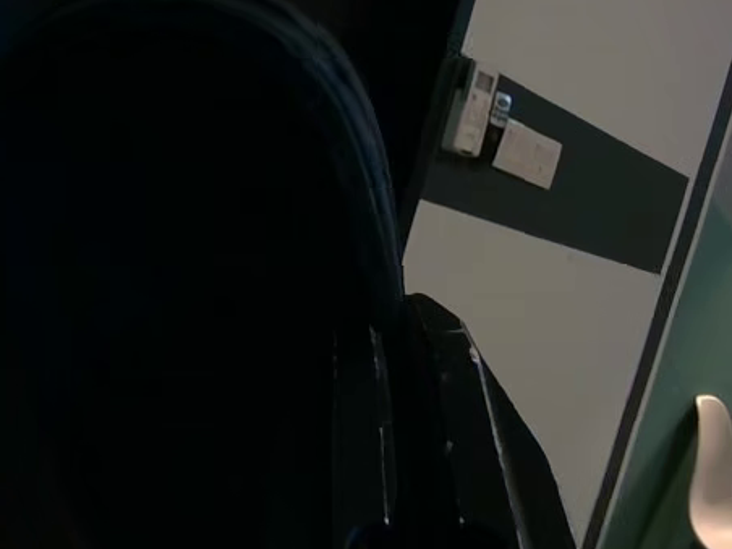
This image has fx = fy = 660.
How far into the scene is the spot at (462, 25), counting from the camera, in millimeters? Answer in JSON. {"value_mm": 892}
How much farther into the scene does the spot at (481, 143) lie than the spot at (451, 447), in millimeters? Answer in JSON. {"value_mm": 876}
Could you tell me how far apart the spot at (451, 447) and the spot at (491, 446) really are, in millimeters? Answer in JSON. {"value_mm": 5}
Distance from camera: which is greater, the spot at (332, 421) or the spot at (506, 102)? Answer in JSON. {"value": "spot at (506, 102)"}
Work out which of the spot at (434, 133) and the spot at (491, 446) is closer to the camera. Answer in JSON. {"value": "spot at (491, 446)"}
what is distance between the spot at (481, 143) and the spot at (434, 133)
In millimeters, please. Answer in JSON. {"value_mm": 80}
